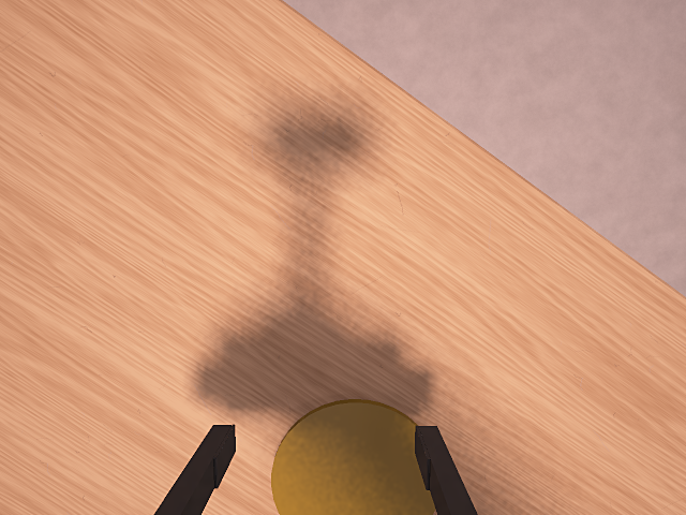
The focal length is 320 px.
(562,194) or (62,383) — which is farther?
(562,194)

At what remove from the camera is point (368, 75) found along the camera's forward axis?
17.3cm

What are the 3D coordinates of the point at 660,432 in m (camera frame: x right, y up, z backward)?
(0.190, -0.105, -0.191)

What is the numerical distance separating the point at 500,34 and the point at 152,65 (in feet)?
3.111

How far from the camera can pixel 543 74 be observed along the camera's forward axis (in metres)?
0.832

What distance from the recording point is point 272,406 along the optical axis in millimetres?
193

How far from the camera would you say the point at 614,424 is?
19.1 cm

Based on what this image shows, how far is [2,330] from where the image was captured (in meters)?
0.190

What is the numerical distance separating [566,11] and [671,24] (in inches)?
10.62

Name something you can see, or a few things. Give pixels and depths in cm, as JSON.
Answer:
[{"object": "coaster", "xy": [349, 464], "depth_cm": 19.2}]

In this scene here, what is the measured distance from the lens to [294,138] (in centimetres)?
17.7

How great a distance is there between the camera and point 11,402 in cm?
19.5

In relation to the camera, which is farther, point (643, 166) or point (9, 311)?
point (643, 166)

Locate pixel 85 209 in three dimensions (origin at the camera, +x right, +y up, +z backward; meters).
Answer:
(-0.147, 0.027, -0.182)

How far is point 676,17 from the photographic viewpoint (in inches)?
32.03

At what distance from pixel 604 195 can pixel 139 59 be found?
1066mm

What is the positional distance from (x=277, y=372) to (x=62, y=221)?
0.494 ft
